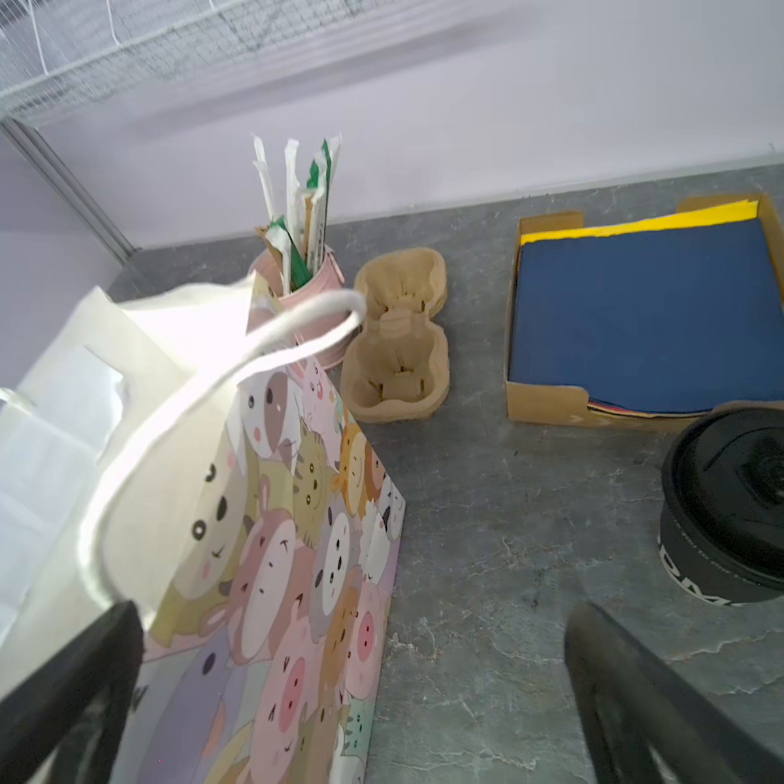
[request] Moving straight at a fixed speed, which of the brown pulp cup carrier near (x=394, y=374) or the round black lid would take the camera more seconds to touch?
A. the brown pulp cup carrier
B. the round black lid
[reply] A
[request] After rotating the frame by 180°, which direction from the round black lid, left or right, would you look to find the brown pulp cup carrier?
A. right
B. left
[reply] A
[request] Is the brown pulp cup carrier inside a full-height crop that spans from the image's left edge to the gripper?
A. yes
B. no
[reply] B
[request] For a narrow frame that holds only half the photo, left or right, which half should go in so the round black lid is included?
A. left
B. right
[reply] B
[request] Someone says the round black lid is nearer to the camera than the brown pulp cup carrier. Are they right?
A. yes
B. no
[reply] A
